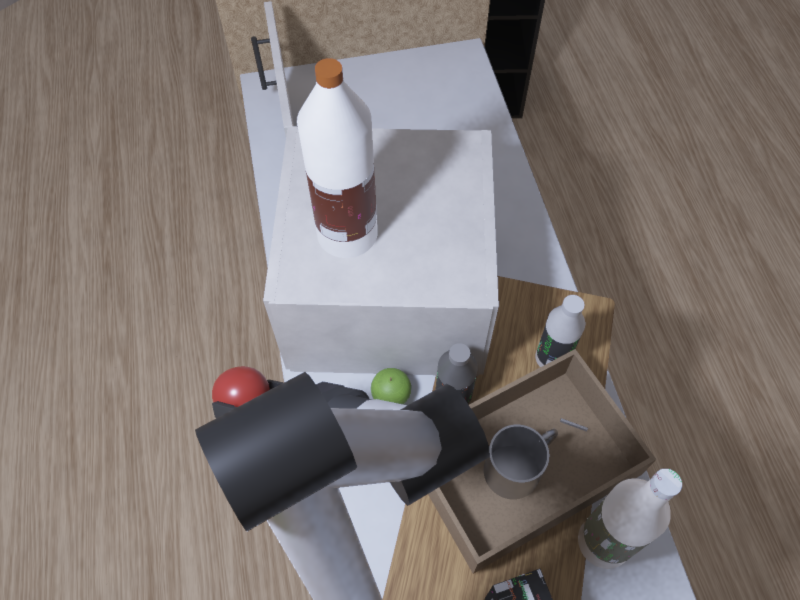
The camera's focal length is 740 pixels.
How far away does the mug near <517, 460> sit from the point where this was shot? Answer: The mug near <517, 460> sits about 113.4 centimeters away.
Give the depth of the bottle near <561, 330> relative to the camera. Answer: I'd estimate 110.1 centimeters.
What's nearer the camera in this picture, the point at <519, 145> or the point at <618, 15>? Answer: The point at <519, 145>, I think.
